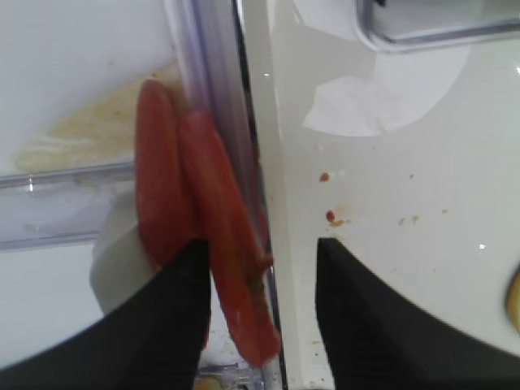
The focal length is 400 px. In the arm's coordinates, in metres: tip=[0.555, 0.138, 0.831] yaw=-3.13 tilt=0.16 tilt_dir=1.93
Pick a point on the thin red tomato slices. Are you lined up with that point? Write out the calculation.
Thin red tomato slices: at (229, 236)
Spot straight below the gripper: (264, 267)
Offset right in the image ≈ -0.010 m
Offset up in the image ≈ 0.015 m
Image right, in the arm's axes = (cos(yaw), sin(yaw)) = (cos(-3.13), sin(-3.13)) = (-1.000, -0.012)
Image up, in the arm's axes = (-sin(yaw), cos(yaw)) = (0.012, -1.000)
Move = offset right * image right + offset up * image up = -0.010 * (-1.000, -0.012) + 0.015 * (0.012, -1.000) = (0.010, -0.015) m
Target = tip + move = (0.555, 0.138) + (0.010, -0.015) = (0.565, 0.123) m
Length of the move = sqrt(0.010^2 + (-0.015)^2) = 0.018 m
Lined up (within 0.02 m)? 0.018 < 0.02, so yes
